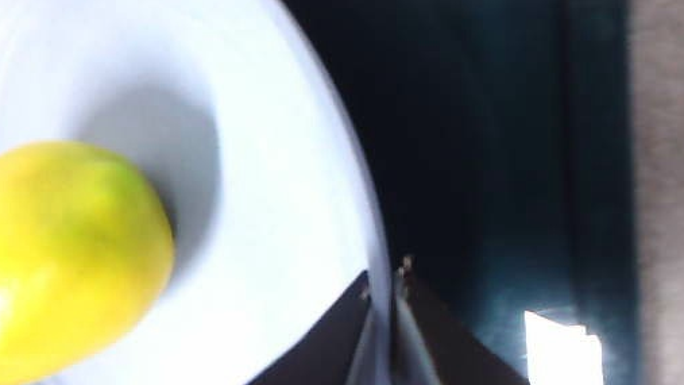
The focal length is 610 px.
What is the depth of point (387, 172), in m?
0.16
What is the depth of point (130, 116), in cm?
17.5
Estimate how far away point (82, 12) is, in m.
0.17
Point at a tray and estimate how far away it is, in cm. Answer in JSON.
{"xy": [510, 116], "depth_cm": 14.2}
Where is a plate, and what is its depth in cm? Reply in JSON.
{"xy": [147, 35], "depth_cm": 16.2}
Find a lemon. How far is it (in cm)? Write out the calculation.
Position in the image: (45, 266)
Endpoints: (58, 142), (58, 372)
Apparent size = 372 - 142 = 230 px
Actual size ≈ 5.7 cm
Distance from the camera = focal length · actual size / apparent size = 610 · 5.7 / 230 = 15.1 cm
